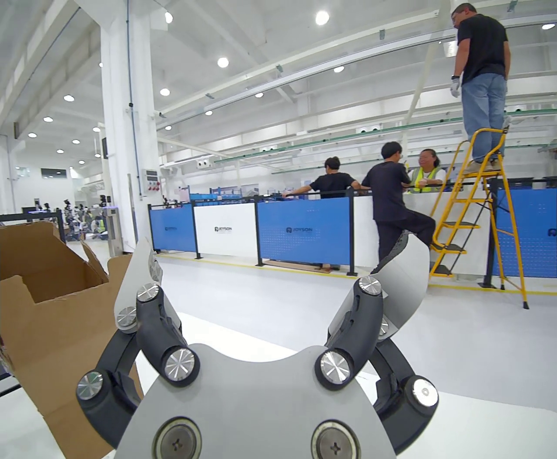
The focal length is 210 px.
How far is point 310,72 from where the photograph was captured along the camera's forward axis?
12.590ft

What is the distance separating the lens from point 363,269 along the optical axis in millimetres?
2795

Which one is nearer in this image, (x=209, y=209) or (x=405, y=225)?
(x=405, y=225)

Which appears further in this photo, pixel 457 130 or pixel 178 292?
pixel 457 130

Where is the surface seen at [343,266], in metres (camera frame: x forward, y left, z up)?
(3.014, -1.187, -0.570)

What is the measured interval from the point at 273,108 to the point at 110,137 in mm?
4109

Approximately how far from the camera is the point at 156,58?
4.046 meters

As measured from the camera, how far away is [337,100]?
5.332 metres

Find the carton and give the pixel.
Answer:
(52, 313)

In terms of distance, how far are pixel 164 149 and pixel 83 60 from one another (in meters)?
2.694

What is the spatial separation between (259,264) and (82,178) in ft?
15.931

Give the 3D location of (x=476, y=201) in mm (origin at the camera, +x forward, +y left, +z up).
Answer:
(1794, -2031, 260)

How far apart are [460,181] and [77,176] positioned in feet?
23.554

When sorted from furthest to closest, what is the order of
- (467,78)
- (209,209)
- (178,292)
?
1. (209,209)
2. (178,292)
3. (467,78)

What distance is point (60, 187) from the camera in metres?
5.139

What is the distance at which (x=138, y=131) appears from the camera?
12.095 ft

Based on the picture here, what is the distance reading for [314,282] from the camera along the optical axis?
2.611 m

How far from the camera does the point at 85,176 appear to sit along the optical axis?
5.041m
